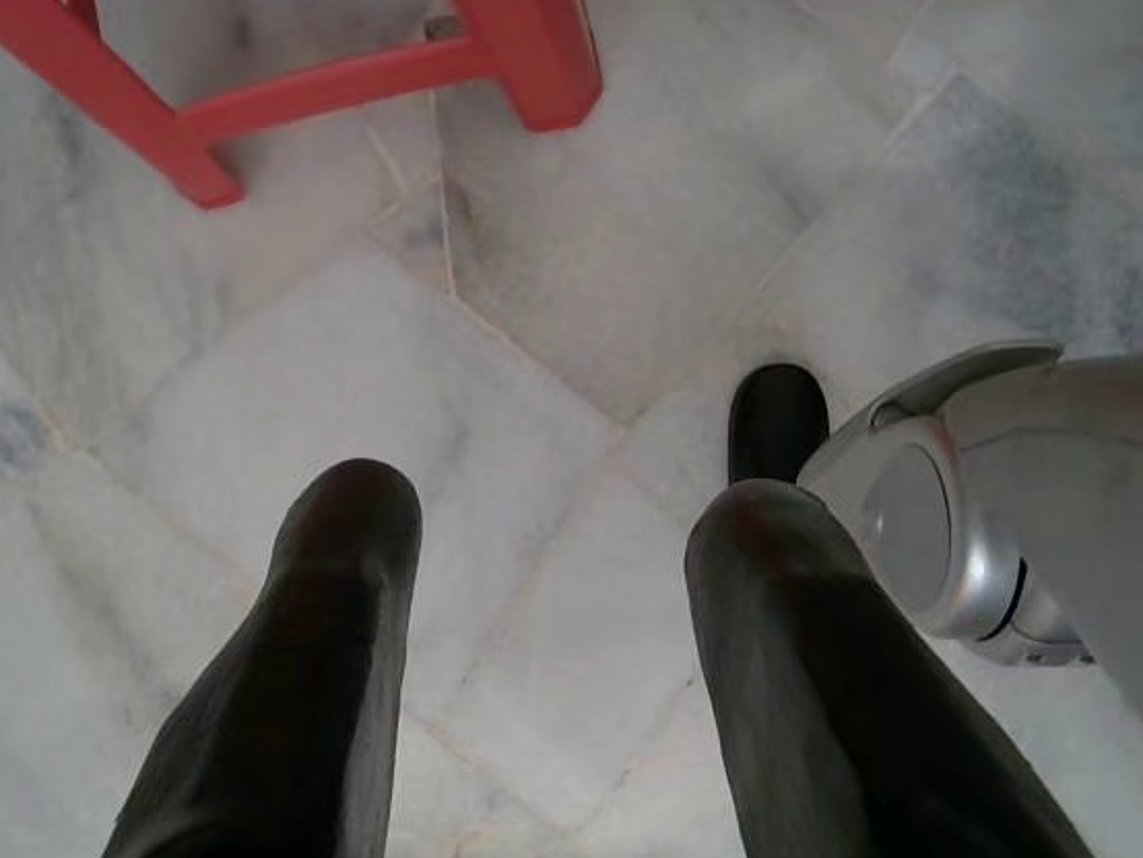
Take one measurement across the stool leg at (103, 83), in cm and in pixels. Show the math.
Actual span ≈ 3.7 cm
Edge pixels: (83, 109), (122, 61)
Apparent span = sqrt((122 - 83)^2 + (109 - 61)^2) = 62 px
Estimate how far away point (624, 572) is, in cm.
64.2
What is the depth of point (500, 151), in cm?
62.6
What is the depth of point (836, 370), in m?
0.606
